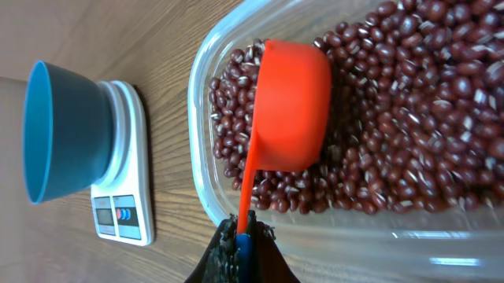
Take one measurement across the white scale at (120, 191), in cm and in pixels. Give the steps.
True size ≈ 21.2 cm
Edge pixels: (112, 81), (124, 242)
Apparent size = √((124 - 112)² + (242 - 81)²) = 161 px
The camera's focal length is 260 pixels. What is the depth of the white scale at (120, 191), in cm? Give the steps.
Distance = focal length · true size / apparent size = 260 · 21.2 / 161 = 34.2 cm
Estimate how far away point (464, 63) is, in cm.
9.8
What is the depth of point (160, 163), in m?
0.31
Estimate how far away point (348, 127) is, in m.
0.13
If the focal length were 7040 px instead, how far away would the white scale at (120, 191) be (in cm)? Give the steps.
Distance = focal length · true size / apparent size = 7040 · 21.2 / 161 = 927.0 cm
